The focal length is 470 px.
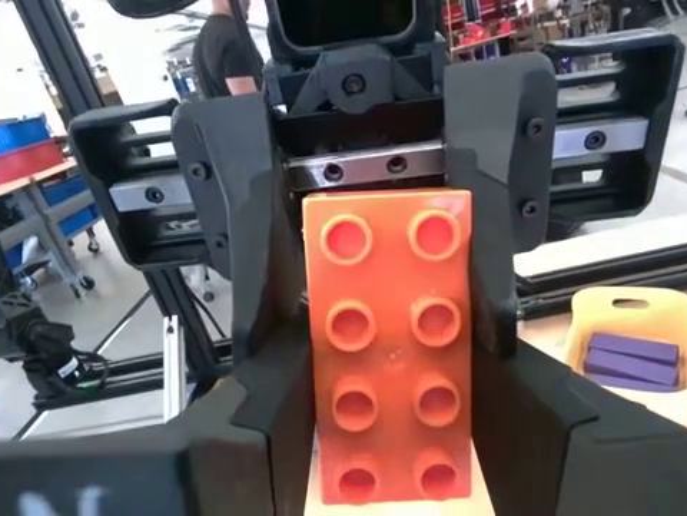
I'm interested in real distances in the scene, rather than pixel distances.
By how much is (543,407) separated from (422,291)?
0.031m

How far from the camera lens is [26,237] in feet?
11.188

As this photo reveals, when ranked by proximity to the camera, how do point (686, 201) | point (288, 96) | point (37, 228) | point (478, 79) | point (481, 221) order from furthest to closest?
point (37, 228) → point (686, 201) → point (288, 96) → point (478, 79) → point (481, 221)

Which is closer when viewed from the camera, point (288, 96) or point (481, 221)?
point (481, 221)

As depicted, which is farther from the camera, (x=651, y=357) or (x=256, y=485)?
(x=651, y=357)

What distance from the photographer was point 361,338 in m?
0.089

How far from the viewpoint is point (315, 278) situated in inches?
3.58

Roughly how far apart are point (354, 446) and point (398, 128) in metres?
0.096

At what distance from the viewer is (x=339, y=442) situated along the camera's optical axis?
0.309ft

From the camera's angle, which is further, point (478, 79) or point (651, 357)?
point (651, 357)

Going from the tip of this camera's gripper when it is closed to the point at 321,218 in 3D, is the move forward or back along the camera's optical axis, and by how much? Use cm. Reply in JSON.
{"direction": "back", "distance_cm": 2.0}

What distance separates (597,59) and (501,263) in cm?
11.2

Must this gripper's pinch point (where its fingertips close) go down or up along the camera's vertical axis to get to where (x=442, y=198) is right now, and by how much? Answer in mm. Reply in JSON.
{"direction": "up", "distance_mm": 29}

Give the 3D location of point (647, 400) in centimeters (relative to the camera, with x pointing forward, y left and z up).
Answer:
(34.9, -23.3, -10.9)

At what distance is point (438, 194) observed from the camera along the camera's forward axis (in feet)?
0.289

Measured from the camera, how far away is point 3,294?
1.989 feet

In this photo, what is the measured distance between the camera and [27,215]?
347.7cm

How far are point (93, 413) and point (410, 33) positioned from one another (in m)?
0.711

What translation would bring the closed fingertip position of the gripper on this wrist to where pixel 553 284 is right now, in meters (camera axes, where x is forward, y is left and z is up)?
(0.474, -0.255, -0.016)

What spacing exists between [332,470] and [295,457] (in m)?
0.023

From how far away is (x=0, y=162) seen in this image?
323.6 centimetres

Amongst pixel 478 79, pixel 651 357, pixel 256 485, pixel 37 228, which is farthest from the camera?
pixel 37 228

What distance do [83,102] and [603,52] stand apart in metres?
0.519

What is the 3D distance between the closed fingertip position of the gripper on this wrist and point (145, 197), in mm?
109

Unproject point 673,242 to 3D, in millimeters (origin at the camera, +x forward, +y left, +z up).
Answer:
(605, -439, 20)

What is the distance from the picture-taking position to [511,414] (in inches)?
2.94

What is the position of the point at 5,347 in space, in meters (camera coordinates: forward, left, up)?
(0.614, 0.451, -0.119)
